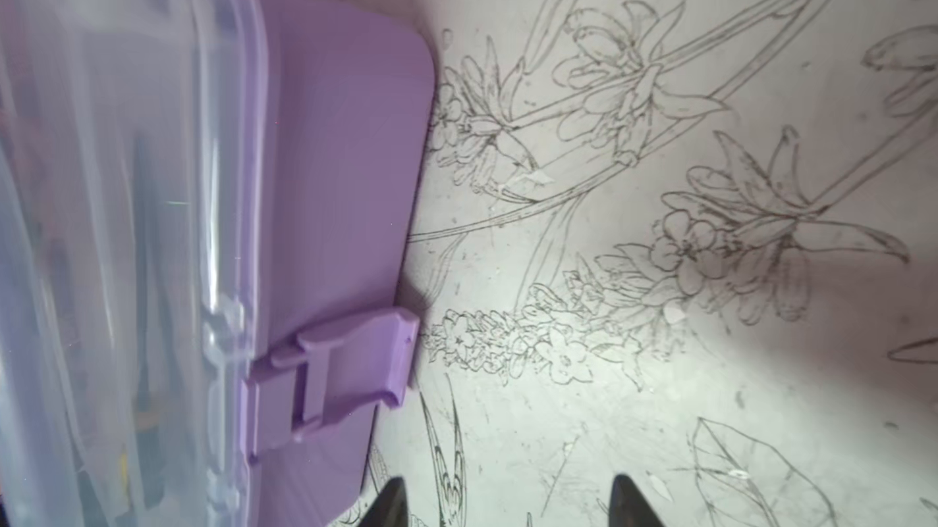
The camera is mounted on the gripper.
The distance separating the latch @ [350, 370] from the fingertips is 10.8cm.
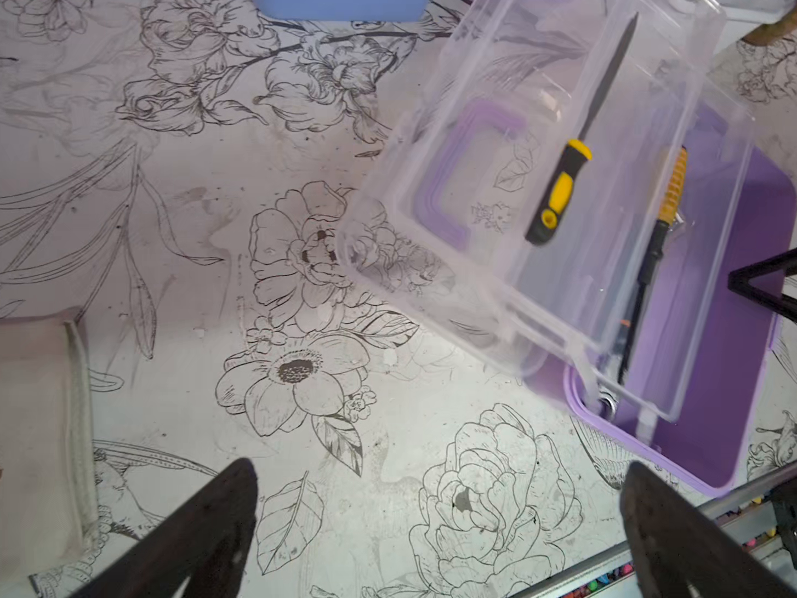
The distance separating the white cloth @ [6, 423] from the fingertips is 26.9cm.
